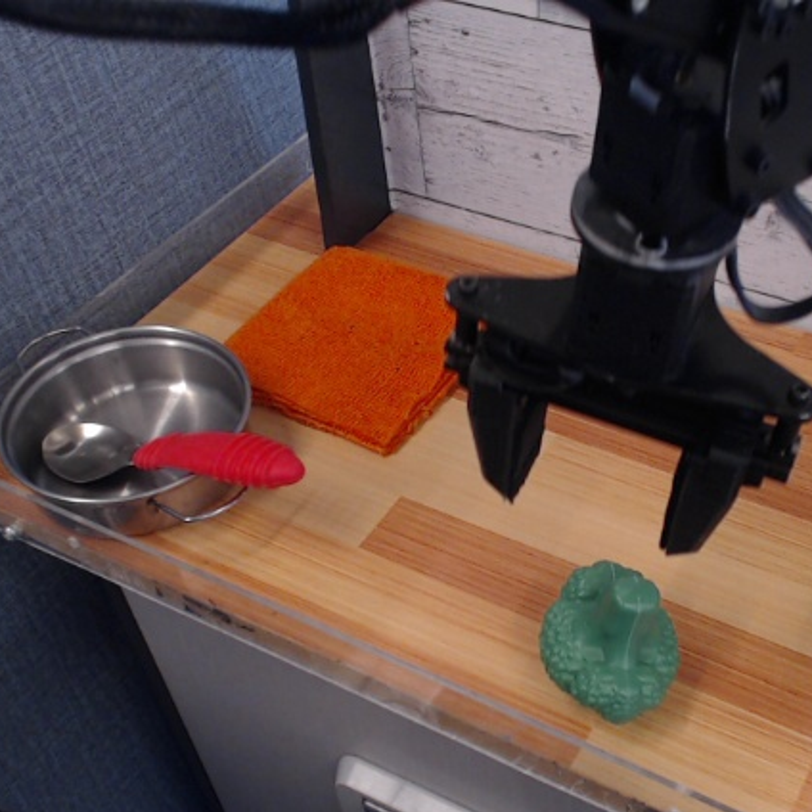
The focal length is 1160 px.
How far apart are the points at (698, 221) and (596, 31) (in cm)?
4.6
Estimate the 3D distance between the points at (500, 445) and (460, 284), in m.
0.05
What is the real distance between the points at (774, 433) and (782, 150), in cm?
8.4
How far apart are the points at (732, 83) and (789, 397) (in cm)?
9.8
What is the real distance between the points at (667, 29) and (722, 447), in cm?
12.6
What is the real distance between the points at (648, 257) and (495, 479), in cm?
10.9
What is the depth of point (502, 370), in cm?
31.2
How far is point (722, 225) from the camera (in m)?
0.27
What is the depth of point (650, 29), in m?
0.20
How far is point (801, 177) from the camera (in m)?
0.26
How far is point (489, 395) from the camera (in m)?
0.32
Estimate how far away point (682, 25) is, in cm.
20.3
